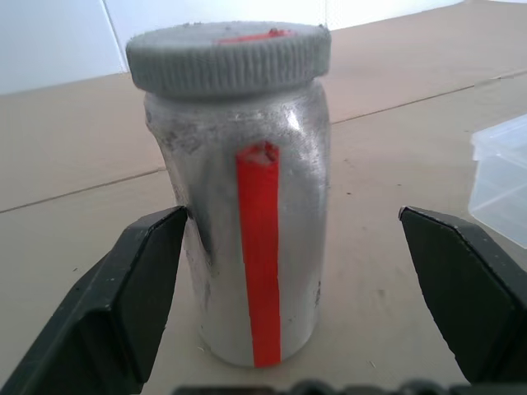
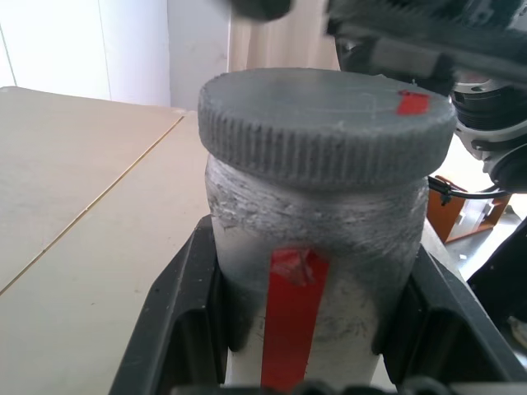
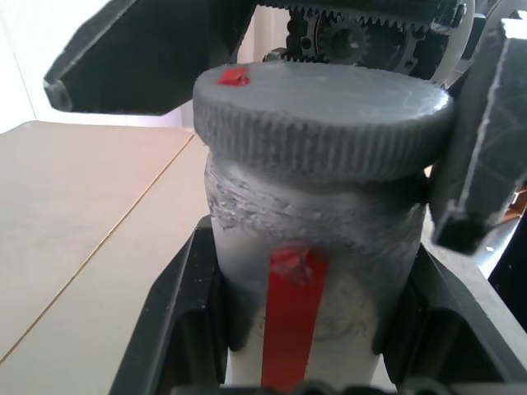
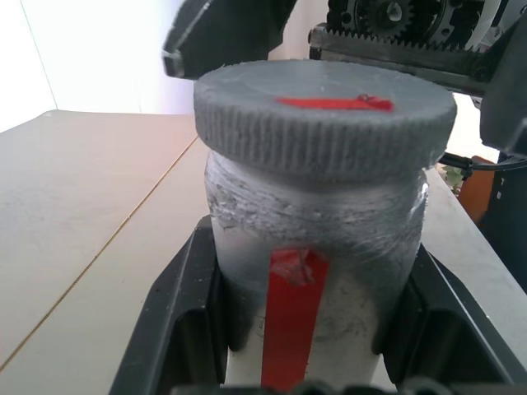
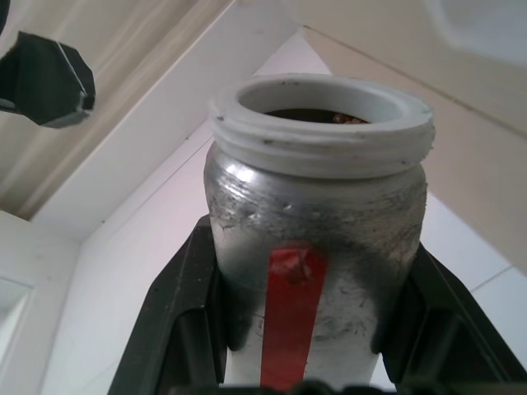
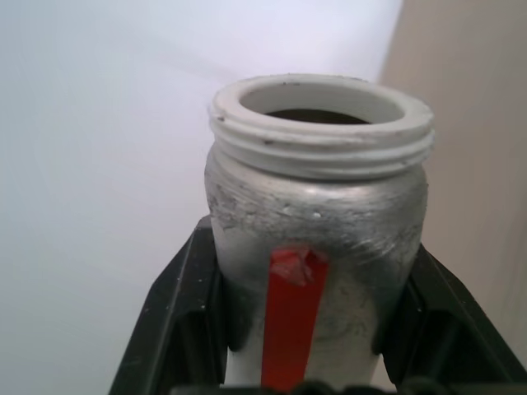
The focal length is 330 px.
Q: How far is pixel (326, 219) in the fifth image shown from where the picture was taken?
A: 5.3 cm
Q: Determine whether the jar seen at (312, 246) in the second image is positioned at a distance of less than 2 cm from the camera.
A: No
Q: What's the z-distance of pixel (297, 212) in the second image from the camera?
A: 5.3 cm
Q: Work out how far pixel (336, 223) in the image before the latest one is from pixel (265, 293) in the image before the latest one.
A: 1.9 cm
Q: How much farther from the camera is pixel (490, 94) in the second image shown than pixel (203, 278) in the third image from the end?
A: 13.8 cm
